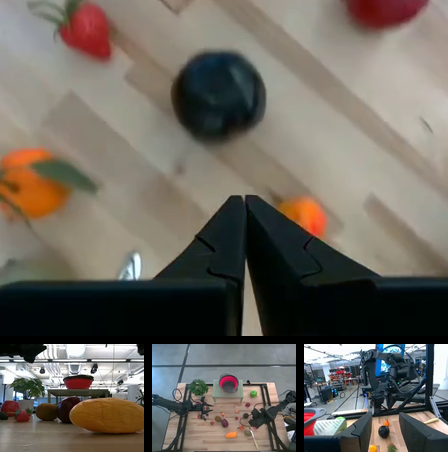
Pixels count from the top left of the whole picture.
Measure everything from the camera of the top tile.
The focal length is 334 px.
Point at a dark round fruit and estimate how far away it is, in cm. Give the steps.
Pixel: (219, 95)
Edge pixels: (176, 113), (259, 75)
Size in the image = √((259 - 176)² + (113 - 75)²) = 91 px
True size ≈ 5.3 cm
Depth = focal length · true size / size in the image = 334 · 5.3 / 91 = 19.5 cm
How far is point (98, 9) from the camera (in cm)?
20.9
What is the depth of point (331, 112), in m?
0.231
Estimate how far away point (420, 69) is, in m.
0.232
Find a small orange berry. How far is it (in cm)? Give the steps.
Pixel: (308, 216)
Edge pixels: (288, 199), (326, 226)
Size in the image = √((326 - 288)² + (226 - 199)²) = 47 px
True size ≈ 3.0 cm
Depth = focal length · true size / size in the image = 334 · 3.0 / 47 = 21.3 cm
